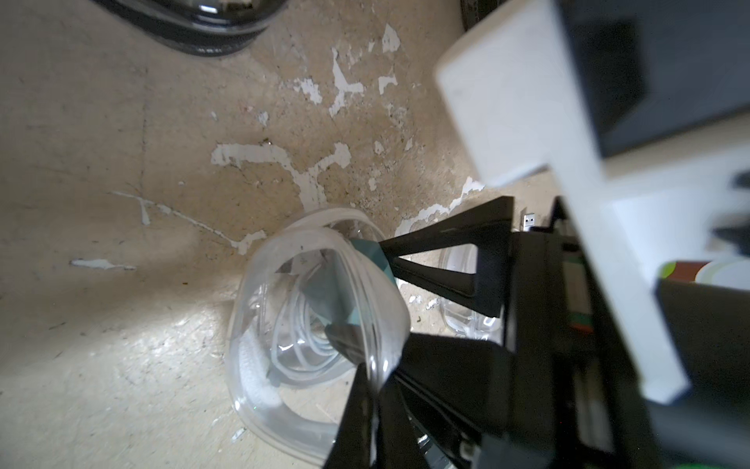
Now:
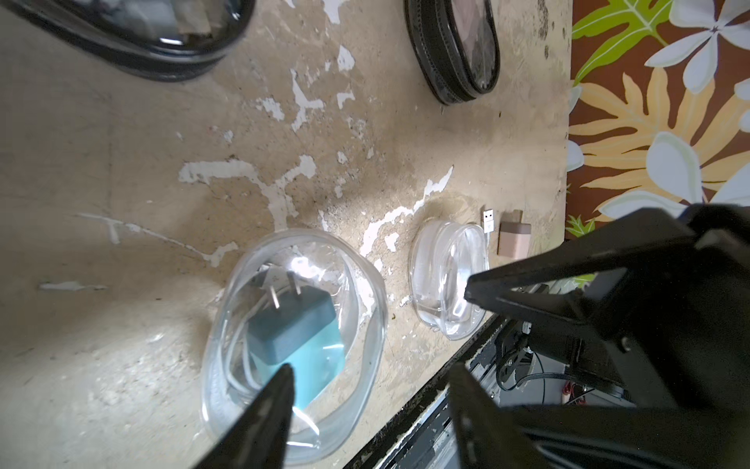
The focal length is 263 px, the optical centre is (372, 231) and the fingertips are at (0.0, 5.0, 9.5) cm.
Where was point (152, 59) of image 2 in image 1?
[190, 29]
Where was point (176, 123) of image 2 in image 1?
[211, 102]
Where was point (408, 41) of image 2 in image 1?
[459, 22]
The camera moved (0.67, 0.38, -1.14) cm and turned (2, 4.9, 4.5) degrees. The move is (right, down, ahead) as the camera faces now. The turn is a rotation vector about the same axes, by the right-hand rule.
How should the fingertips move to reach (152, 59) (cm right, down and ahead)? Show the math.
Same point in image 1: (190, 29)
Lens distortion: small, but non-square pixels can throw off triangulation
Depth ≈ 9.1 cm
Right of the camera ≈ -7.7 cm
Down from the camera ≈ -5.6 cm
From the fingertips = (right, down, depth) − fingertips = (-7.7, -5.6, 9.1) − (0.0, 5.0, 9.5) = (-7.7, -10.6, -0.4) cm
Between the fingers? no
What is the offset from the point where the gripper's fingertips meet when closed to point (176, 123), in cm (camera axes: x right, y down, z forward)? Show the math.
Same point in image 1: (211, 102)
Lens distortion: small
Corrected for the turn = (211, 102) rotated by (-2, -4.9, -4.5) degrees = (171, 120)
Disparity in x = 171 − 176 = -5 px, too small to triangulate
Depth ≈ 12.1 cm
Right of the camera ≈ -9.0 cm
Down from the camera ≈ -4.7 cm
From the fingertips = (right, down, depth) − fingertips = (-9.0, -4.7, 12.1) − (0.0, 5.0, 9.5) = (-9.0, -9.7, 2.6) cm
Between the fingers? no
